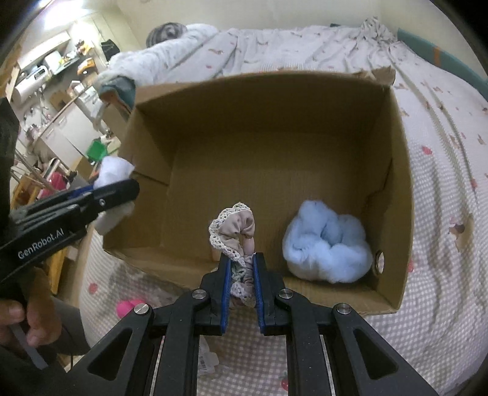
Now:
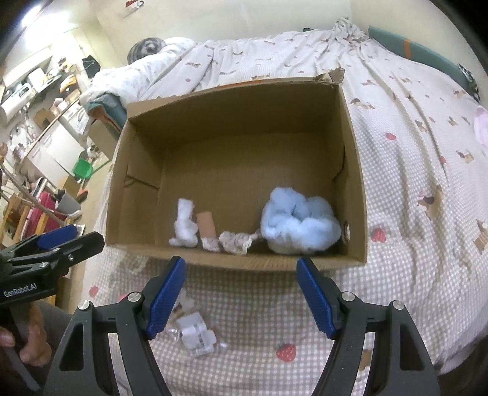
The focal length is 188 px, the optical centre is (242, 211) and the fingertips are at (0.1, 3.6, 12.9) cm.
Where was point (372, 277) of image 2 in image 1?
[395, 314]
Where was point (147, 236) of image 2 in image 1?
[152, 238]
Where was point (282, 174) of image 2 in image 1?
[309, 183]
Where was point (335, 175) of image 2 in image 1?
[372, 192]
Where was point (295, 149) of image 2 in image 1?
[327, 155]
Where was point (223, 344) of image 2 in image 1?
[225, 367]
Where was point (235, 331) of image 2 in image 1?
[240, 355]
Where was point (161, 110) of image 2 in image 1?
[174, 95]
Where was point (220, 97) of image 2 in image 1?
[244, 87]
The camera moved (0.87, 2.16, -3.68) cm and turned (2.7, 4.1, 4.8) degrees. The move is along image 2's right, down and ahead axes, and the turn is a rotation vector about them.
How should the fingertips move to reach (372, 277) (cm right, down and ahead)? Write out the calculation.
Same point in image 1: (395, 314)
Lens distortion: too large to triangulate
Depth ≈ 16.1 cm
Right of the camera ≈ 14.3 cm
Down from the camera ≈ 7.4 cm
From the fingertips = (right, down, depth) − fingertips = (14.3, 7.4, 16.1) − (0.1, 3.6, 12.9) = (14.2, 3.8, 3.2) cm
If I closed now, would that point be between the fingertips? no
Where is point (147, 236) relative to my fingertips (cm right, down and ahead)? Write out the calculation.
Same point in image 1: (152, 238)
Lens distortion: noticeable, but triangulation still works here
With the camera's turn undone = (152, 238) rotated by (-2.7, -4.1, -4.8) degrees = (137, 257)
Shift in y = 257 − 236 = 21 px
Pixels from centre = 257 − 211 = 46 px
Depth = (focal length × move down − pixels from centre × move ahead) ÷ shift = (188 × 2.16 − 46 × (-3.68)) ÷ 21 = (406.08 − (-169.28)) ÷ 21 = 575.36 ÷ 21 = 27.4 cm
Right of the camera ≈ -15.3 cm
Down from the camera ≈ 4.1 cm
From the fingertips = (right, down, depth) − fingertips = (-15.3, 4.1, 27.4) − (0.1, 3.6, 12.9) = (-15.4, 0.5, 14.5) cm
If I closed now, would that point be between the fingertips? no
